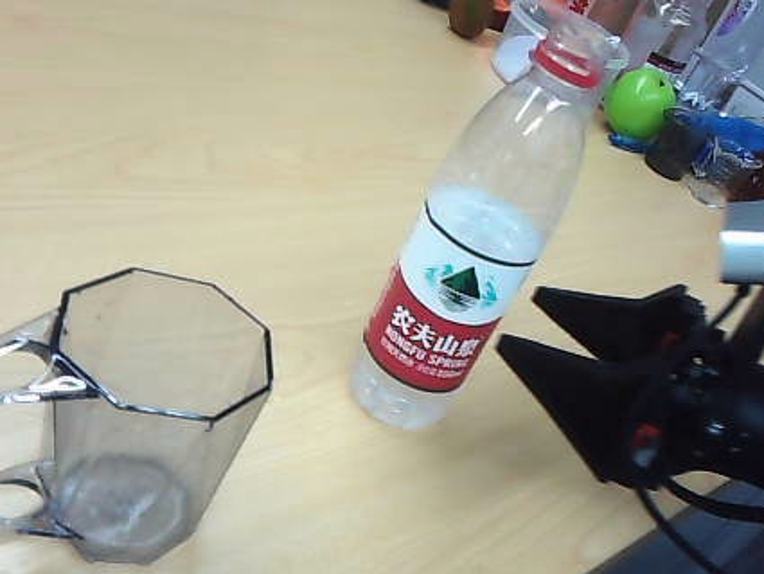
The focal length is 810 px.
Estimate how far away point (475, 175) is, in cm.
38.0
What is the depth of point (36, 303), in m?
0.432
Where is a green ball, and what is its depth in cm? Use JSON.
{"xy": [637, 99], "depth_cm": 94.9}
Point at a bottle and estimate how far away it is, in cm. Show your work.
Position in the image: (506, 180)
Endpoints: (430, 190), (540, 251)
Size in pixels = √((540 − 430)² + (251 − 190)²) = 126 px
Physical size ≈ 6.2 cm
Distance = focal length × physical size / size in pixels = 810 × 6.2 / 126 = 39.9 cm
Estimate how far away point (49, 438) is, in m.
0.309
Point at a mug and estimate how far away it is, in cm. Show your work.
Position in the image: (155, 384)
Endpoints: (58, 537), (153, 272)
Size in pixels = √((153 − 58)² + (537 − 272)²) = 282 px
Physical size ≈ 11.2 cm
Distance = focal length × physical size / size in pixels = 810 × 11.2 / 282 = 32.2 cm
